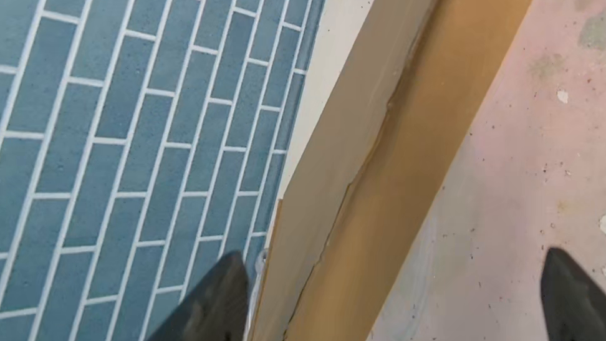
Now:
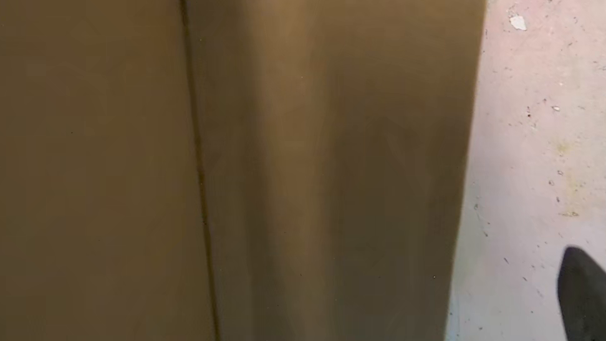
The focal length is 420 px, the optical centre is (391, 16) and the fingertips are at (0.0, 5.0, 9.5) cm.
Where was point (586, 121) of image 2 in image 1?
[588, 191]
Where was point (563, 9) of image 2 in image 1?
[601, 99]
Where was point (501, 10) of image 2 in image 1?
[553, 83]
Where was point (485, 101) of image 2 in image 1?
[512, 146]
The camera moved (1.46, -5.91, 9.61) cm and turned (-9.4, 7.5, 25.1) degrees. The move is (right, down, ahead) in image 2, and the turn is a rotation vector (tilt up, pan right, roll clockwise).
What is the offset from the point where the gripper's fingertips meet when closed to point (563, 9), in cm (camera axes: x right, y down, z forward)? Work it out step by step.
Match in image 1: (601, 99)
Lens distortion: small, but non-square pixels can throw off triangulation
Depth by eye ≈ 27.3 cm
Right of the camera = (x - centre x) · depth / focal length = (563 - 391) · 27.3 / 420 = 11.2 cm
Down from the camera = (y - centre y) · depth / focal length = (9 - 16) · 27.3 / 420 = -0.5 cm
Offset = (right, down, depth) - fingertips = (11.2, -0.5, 27.3) - (0.0, 5.0, 9.5) = (11.2, -5.5, 17.8) cm
Is that point where the fingertips would close? no
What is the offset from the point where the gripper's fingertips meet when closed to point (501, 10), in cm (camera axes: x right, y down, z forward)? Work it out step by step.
Match in image 1: (553, 83)
Lens distortion: small, but non-square pixels can throw off triangulation
Depth by eye ≈ 29.9 cm
Right of the camera = (x - centre x) · depth / focal length = (501 - 391) · 29.9 / 420 = 7.8 cm
Down from the camera = (y - centre y) · depth / focal length = (10 - 16) · 29.9 / 420 = -0.4 cm
Offset = (right, down, depth) - fingertips = (7.8, -0.4, 29.9) - (0.0, 5.0, 9.5) = (7.8, -5.4, 20.4) cm
Is that point where the fingertips would close? no
